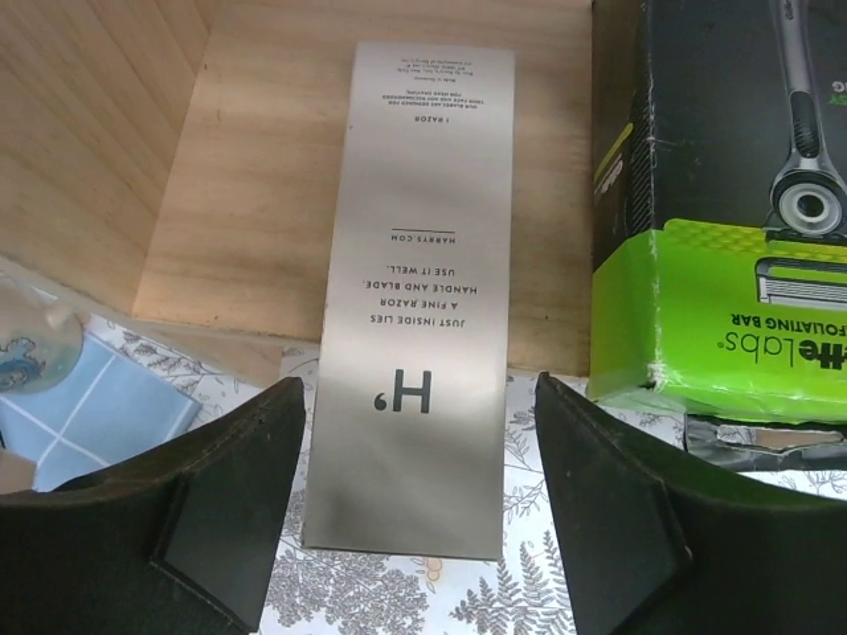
The blue tiled cloth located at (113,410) sideways from the fingers: how far in cm? left by 23.2
How far away along the pointing direction is the blue tiled cloth from the gripper fingertips in cm? Number only. 11.6
